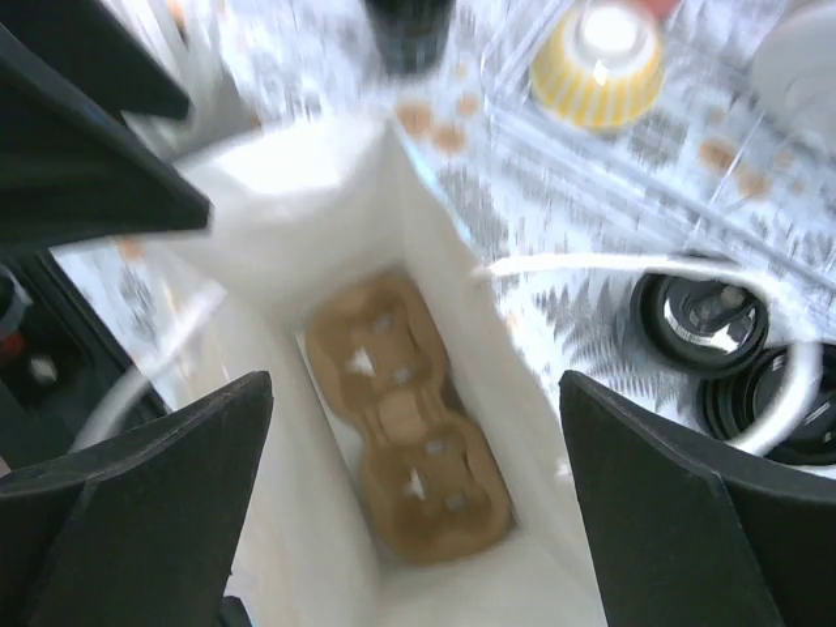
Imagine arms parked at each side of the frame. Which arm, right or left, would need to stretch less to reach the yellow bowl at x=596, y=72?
Right.
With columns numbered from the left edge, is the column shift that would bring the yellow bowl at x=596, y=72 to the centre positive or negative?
Negative.
